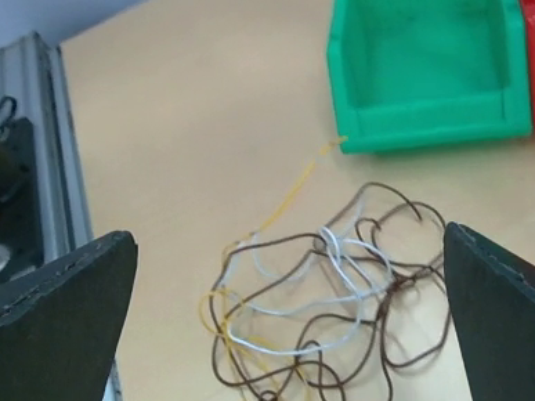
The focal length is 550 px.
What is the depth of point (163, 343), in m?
0.342
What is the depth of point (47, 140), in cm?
51.7
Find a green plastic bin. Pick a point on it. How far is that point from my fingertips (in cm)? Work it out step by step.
Where the fingertips would meet: at (287, 240), depth ≈ 14.9 cm
Green plastic bin: at (429, 61), depth ≈ 43.4 cm
Forward = object depth - fingertip depth = 43.4 - 14.9 = 28.5 cm
Right of the fingertips ≈ 10.2 cm
Down from the fingertips ≈ -10.5 cm
Total distance = √(forward² + right² + down²) = √(28.5² + 10.2² + (-10.5)²) = 32.0 cm
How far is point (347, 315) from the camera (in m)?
0.318
